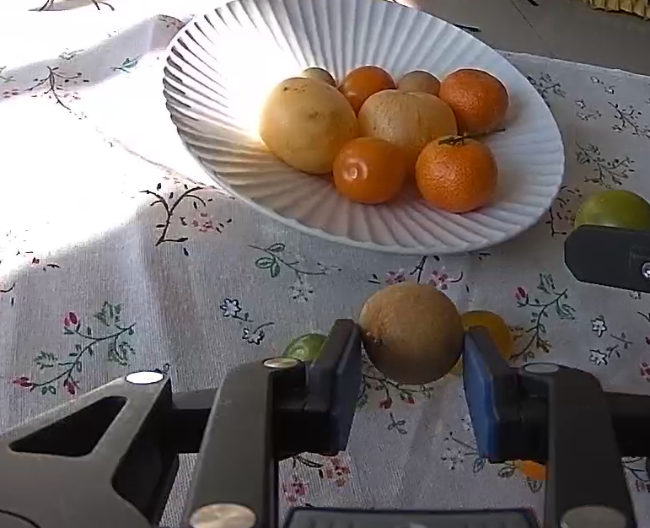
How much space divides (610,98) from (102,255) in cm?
37.8

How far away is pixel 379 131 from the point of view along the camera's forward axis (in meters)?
0.291

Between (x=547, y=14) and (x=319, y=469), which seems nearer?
(x=319, y=469)

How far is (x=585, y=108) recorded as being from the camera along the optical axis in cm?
41.5

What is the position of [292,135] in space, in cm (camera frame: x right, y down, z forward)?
(-1.5, -5.7, 27.9)

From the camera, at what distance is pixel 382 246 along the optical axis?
0.237 metres

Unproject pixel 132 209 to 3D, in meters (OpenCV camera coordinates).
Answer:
(-0.085, -0.022, 0.267)

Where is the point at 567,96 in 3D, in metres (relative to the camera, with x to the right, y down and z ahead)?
(0.174, -0.120, 0.418)

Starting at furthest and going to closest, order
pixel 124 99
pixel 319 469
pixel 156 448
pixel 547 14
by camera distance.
pixel 547 14
pixel 124 99
pixel 319 469
pixel 156 448

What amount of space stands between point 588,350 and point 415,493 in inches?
4.28

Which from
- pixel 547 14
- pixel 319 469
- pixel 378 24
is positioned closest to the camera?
pixel 319 469

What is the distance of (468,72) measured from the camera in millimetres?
312

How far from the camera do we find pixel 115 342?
9.08 inches

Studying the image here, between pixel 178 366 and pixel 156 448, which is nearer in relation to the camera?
pixel 156 448

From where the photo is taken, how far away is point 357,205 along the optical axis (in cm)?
28.0

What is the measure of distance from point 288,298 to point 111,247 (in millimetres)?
78

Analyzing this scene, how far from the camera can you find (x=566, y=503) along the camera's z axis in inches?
2.53

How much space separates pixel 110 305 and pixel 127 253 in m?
0.026

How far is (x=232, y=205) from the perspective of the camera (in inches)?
11.07

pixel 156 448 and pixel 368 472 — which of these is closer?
pixel 156 448

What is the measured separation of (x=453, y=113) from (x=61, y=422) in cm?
26.3

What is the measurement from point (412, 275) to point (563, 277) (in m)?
0.076

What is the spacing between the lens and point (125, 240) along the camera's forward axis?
0.258m
